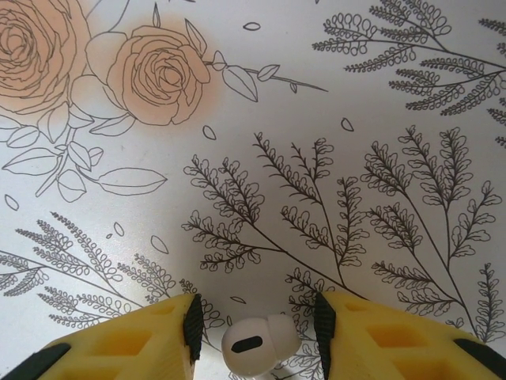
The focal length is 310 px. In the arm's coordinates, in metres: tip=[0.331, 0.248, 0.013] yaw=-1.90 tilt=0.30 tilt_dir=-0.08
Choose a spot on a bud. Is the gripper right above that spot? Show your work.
Bud: pixel (256, 341)
Where the gripper would land: (259, 307)
Offset right in the image ≈ -0.001 m
Offset up in the image ≈ -0.004 m
Image right, in the arm's axes = (cos(yaw), sin(yaw)) = (cos(-1.90), sin(-1.90)) = (-0.323, -0.946)
Image up, in the arm's axes = (-sin(yaw), cos(yaw)) = (0.946, -0.323)
Move = offset right × image right + offset up × image up = -0.001 × (-0.323, -0.946) + (-0.004) × (0.946, -0.323) = (-0.003, 0.002) m
New position = tip + move = (0.331, 0.248) + (-0.003, 0.002) = (0.328, 0.250) m
Length of the move = √((-0.003)² + 0.002²) = 0.004 m
Lined up (within 0.02 m)? 0.004 < 0.02, so yes
